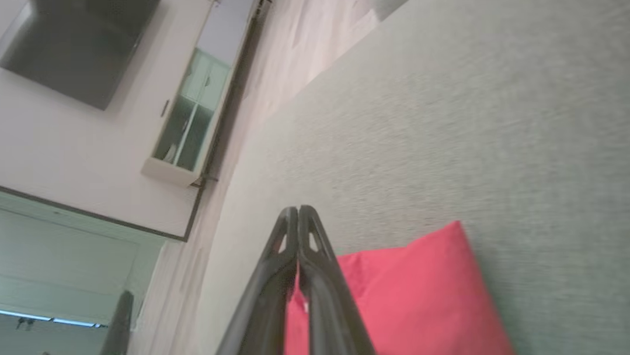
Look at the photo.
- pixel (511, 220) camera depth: 0.5 ft
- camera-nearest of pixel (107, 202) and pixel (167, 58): pixel (107, 202)
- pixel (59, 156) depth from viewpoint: 5.9 ft
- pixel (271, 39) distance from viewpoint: 7.7 ft
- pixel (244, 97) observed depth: 7.8 ft
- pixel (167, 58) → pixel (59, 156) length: 3.9 ft
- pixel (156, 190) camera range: 7.0 ft
